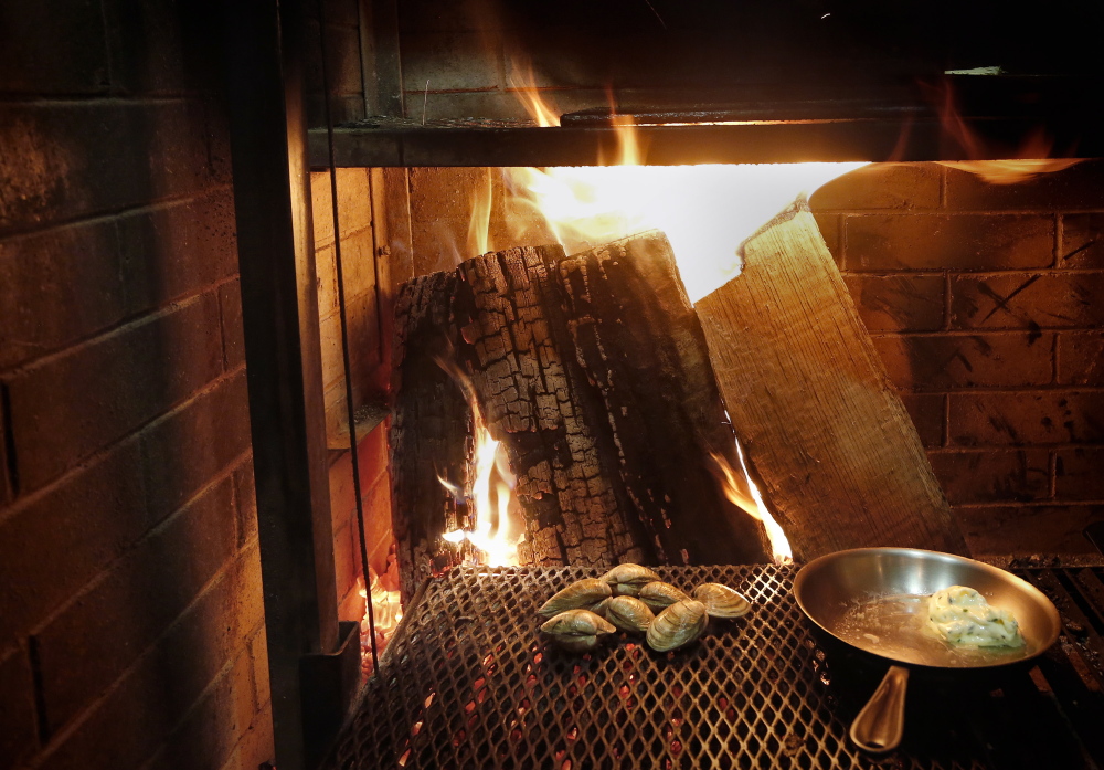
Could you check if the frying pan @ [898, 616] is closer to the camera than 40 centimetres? no
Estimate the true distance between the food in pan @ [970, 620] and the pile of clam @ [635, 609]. 26.1 centimetres
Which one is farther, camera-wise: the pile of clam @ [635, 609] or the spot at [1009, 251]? the spot at [1009, 251]
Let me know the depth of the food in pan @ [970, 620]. 102.8 centimetres
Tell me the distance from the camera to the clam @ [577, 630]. 109.0 centimetres
